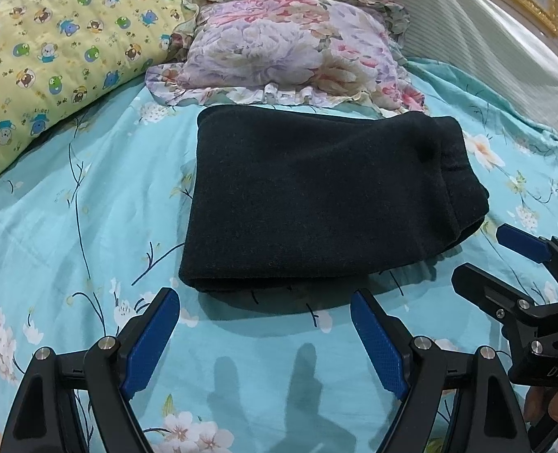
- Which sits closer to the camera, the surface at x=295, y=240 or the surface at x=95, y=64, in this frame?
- The surface at x=295, y=240.
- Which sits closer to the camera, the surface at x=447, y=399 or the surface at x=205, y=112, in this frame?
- The surface at x=447, y=399.
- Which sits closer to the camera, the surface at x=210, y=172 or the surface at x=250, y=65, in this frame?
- The surface at x=210, y=172.
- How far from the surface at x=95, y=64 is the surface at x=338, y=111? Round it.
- Approx. 37 centimeters.
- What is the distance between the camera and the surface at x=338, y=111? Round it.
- Approx. 33 centimeters.
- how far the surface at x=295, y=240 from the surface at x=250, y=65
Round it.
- Approx. 32 centimeters.
